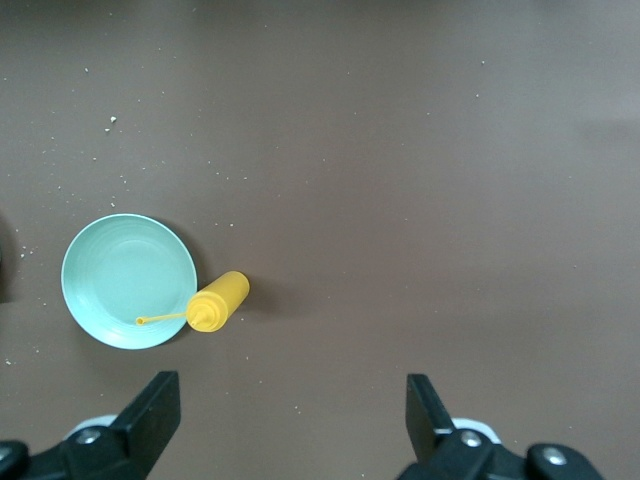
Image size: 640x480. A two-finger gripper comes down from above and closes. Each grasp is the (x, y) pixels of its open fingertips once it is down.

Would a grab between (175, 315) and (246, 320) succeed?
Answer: Yes

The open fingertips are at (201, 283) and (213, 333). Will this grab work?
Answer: Yes

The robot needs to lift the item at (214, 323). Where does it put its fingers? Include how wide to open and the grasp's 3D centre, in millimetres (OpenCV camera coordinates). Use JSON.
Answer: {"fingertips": [[191, 286], [231, 330]], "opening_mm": 69, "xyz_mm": [-129, 77, 449]}

